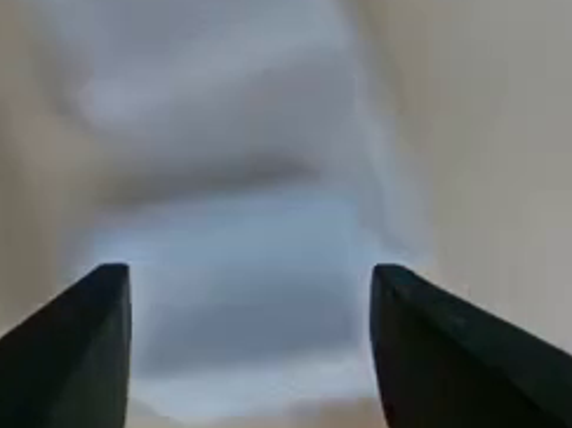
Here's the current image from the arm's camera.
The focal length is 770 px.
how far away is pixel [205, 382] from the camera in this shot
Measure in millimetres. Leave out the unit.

235

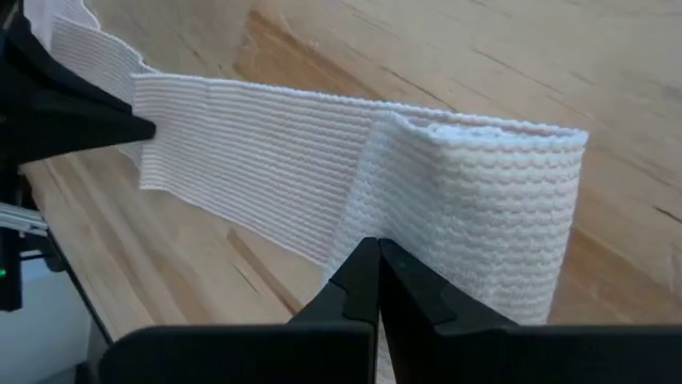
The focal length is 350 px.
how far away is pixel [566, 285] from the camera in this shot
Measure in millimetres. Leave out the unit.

102

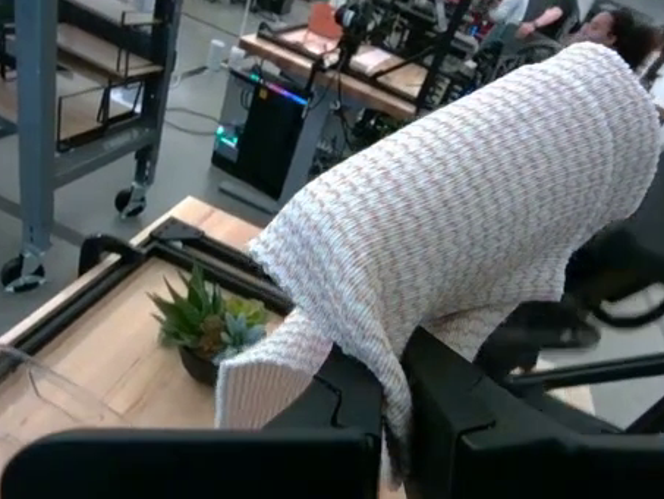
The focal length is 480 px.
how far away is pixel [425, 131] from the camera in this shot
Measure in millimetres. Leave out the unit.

97

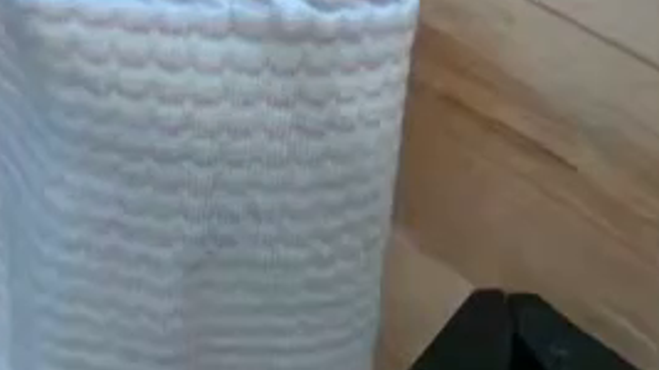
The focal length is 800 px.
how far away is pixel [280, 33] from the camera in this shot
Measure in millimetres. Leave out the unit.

103

